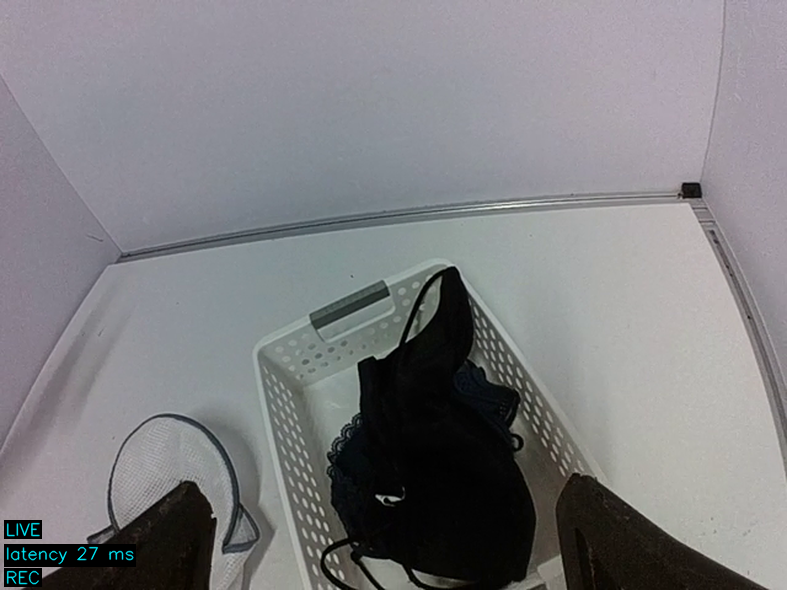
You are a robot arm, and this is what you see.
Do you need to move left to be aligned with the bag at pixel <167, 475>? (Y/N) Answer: Y
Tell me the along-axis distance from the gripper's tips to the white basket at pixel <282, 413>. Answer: 0.219 meters
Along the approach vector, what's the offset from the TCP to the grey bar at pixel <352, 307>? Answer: 0.292 meters
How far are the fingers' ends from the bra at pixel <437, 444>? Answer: 0.199 meters
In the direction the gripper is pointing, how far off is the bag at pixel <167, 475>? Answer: 0.189 meters
